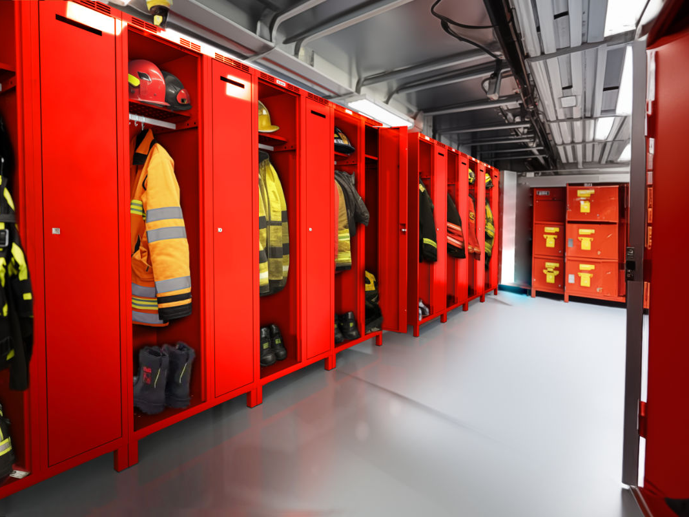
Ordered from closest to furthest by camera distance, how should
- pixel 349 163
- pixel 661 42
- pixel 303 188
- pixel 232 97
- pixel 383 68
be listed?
pixel 661 42 → pixel 232 97 → pixel 303 188 → pixel 349 163 → pixel 383 68

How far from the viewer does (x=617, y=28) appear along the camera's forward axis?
2831 mm

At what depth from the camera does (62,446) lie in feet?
6.25

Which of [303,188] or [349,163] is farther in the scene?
[349,163]

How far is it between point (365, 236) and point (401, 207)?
23.9 inches

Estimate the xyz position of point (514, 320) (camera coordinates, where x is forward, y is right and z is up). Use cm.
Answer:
(556, 243, -88)

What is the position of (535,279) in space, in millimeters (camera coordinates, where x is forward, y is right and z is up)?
(7301, 3604, -395)

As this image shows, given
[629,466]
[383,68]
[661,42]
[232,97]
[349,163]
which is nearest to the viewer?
[661,42]

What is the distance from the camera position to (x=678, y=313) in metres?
1.44

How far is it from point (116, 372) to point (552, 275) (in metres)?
7.12

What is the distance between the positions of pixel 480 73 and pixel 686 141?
351cm

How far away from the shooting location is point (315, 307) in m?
3.40

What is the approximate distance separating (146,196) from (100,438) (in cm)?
129

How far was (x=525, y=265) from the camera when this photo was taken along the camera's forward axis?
7.83 m

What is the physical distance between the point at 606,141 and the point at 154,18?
7222 mm

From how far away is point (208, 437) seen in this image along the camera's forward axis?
97.5 inches

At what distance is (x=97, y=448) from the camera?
6.66 ft

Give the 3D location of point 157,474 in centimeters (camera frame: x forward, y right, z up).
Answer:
(212, -98, -113)

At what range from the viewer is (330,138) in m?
3.46

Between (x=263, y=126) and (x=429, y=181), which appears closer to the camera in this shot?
(x=263, y=126)

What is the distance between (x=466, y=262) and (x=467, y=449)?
12.8ft

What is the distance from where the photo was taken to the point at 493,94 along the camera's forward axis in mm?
4013
